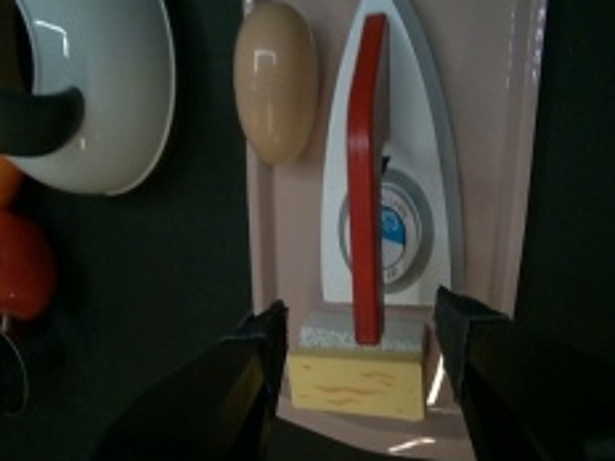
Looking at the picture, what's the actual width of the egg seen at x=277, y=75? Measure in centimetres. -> It measures about 4.0 centimetres.
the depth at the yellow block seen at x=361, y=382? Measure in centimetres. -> Looks like 22.2 centimetres.
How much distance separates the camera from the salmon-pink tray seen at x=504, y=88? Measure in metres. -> Its depth is about 0.201 metres.
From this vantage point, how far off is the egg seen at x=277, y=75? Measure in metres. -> 0.195 metres, roughly.
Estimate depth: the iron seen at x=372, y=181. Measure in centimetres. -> Maybe 15.2 centimetres.
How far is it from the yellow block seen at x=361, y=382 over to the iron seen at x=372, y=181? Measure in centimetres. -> Around 9.9 centimetres, point to point.
